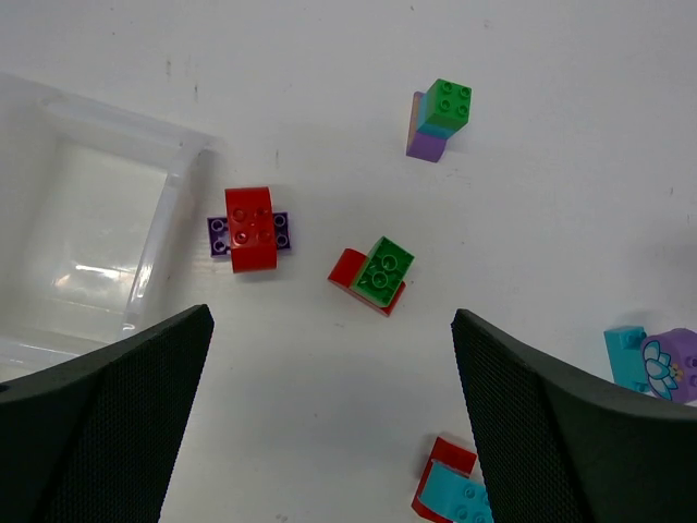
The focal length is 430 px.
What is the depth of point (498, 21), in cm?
43.8
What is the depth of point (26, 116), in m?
0.280
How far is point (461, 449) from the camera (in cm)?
36.6
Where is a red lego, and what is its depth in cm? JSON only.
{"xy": [251, 217], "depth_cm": 30.3}
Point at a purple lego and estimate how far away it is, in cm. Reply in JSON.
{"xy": [669, 353], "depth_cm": 36.7}
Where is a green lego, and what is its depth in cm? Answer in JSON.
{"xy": [381, 275], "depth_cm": 34.1}
